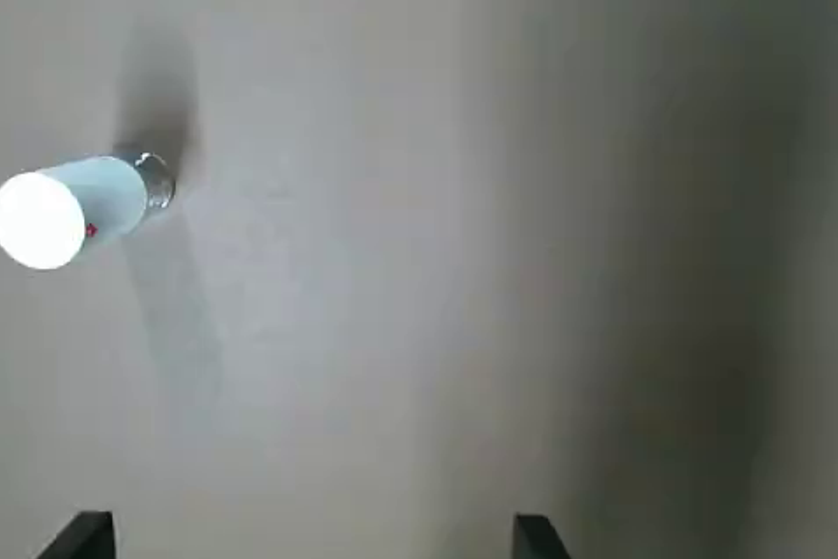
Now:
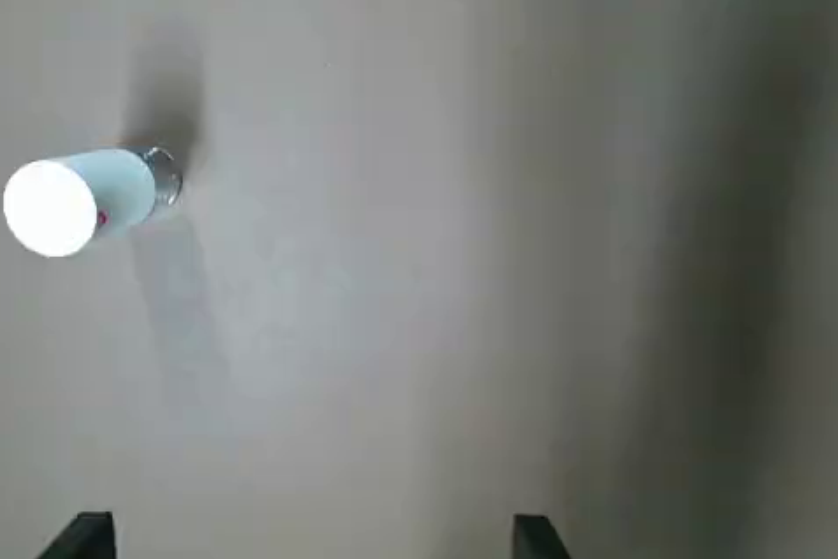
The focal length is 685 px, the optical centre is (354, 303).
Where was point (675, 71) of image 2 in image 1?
[674, 70]
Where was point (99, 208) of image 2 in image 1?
[87, 221]
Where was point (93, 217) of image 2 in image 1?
[82, 230]
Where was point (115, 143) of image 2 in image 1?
[106, 148]
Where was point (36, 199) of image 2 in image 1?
[24, 213]
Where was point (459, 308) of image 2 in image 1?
[456, 311]
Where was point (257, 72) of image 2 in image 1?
[249, 74]
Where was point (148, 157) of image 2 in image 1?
[139, 163]
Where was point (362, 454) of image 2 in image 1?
[360, 456]
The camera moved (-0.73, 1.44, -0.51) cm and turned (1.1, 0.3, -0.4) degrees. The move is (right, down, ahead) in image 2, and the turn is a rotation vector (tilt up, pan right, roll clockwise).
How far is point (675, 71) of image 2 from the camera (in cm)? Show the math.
Same point in image 1: (674, 70)
Lens distortion: small
Corrected for the turn = (674, 70) rotated by (-1.1, -0.3, 0.4) degrees = (669, 87)
Parallax in y = 87 - 71 = 16 px
Pixels from centre = 87 - 303 = -216 px
Depth = (focal length * move down - pixels from centre * move ahead) / parallax = (685 * 1.44 - (-216) * (-0.51)) / 16 = (986.4 - 110.16) / 16 = 876.24 / 16 = 54.8 cm
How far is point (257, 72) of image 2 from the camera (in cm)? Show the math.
Same point in image 1: (249, 74)
Lens distortion: small
Corrected for the turn = (249, 74) rotated by (-1.1, -0.3, 0.4) degrees = (248, 88)
Parallax in y = 88 - 72 = 16 px
Pixels from centre = 88 - 303 = -215 px
Depth = (focal length * move down - pixels from centre * move ahead) / parallax = (685 * 1.44 - (-215) * (-0.51)) / 16 = (986.4 - 109.65) / 16 = 876.75 / 16 = 54.8 cm
